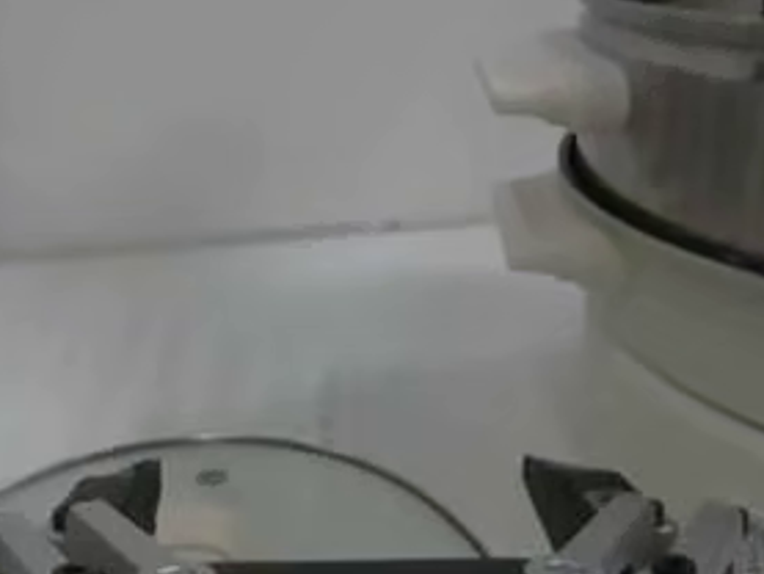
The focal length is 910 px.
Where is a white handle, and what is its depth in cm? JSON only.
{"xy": [550, 84], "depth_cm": 31.0}
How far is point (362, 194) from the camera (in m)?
0.700
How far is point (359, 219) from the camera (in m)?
0.708
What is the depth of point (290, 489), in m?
0.418
